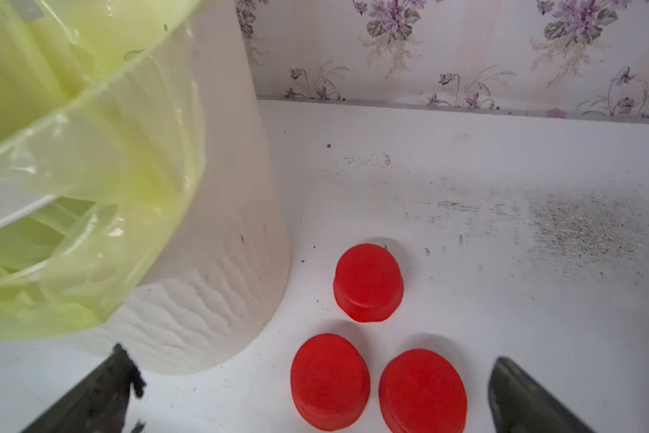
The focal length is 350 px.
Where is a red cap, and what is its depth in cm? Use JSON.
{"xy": [331, 384], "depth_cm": 30.0}
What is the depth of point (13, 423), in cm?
34.5
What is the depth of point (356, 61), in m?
0.53
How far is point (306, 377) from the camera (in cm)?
30.6
